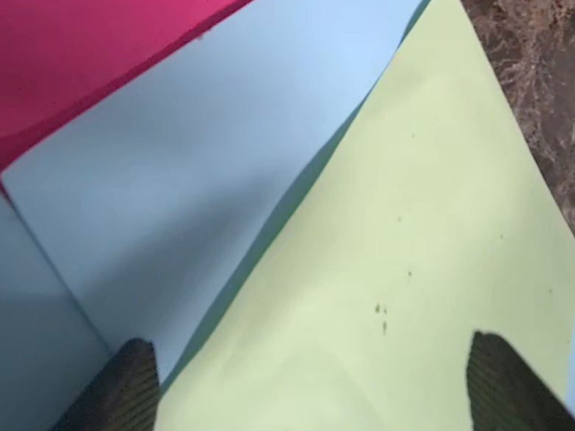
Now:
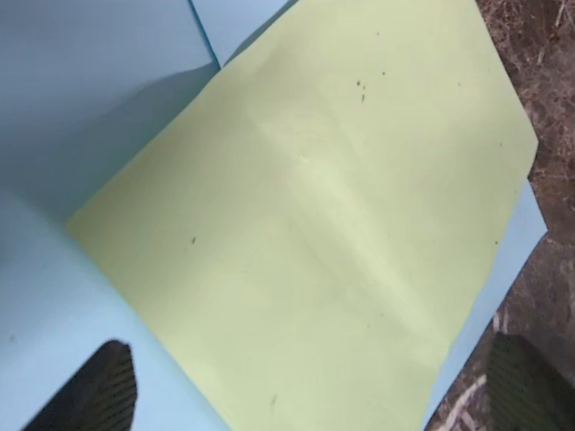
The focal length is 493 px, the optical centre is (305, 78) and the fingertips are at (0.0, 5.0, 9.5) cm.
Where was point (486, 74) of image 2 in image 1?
[528, 207]
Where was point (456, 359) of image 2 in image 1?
out of view
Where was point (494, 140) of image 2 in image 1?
[544, 285]
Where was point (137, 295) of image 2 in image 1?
out of view
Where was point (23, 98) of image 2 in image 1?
out of view
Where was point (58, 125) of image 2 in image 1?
out of view
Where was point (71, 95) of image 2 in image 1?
out of view
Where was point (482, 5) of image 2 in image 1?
[510, 98]
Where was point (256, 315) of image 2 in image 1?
out of view
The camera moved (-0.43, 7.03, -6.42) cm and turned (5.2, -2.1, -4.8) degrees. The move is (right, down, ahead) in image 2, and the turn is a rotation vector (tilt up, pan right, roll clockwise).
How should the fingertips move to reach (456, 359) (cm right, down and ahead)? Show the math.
In image 1: out of view, so can't triangulate
Depth by eye ≈ 21.2 cm
Right of the camera ≈ 6.5 cm
Down from the camera ≈ 11.4 cm
From the fingertips = (right, down, depth) - fingertips = (6.5, 11.4, 21.2) - (0.0, 5.0, 9.5) = (6.5, 6.4, 11.7) cm
Between the fingers? no
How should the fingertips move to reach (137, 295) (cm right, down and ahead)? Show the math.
In image 1: out of view, so can't triangulate
Depth by eye ≈ 13.2 cm
Right of the camera ≈ -4.5 cm
Down from the camera ≈ 5.5 cm
From the fingertips = (right, down, depth) - fingertips = (-4.5, 5.5, 13.2) - (0.0, 5.0, 9.5) = (-4.5, 0.5, 3.7) cm
Between the fingers? no
